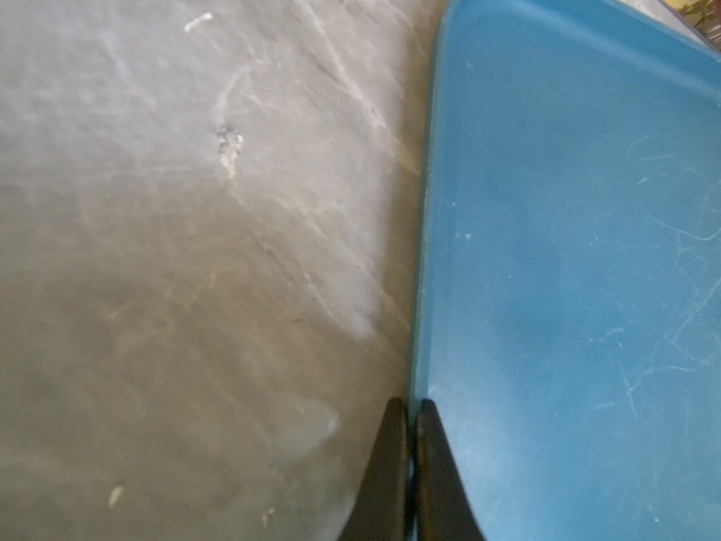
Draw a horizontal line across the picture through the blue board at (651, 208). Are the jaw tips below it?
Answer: Yes.
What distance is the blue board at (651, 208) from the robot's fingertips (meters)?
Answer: It measures 0.122 meters.
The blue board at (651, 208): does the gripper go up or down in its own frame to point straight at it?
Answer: Shift up.
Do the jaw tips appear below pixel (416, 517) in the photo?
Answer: No.
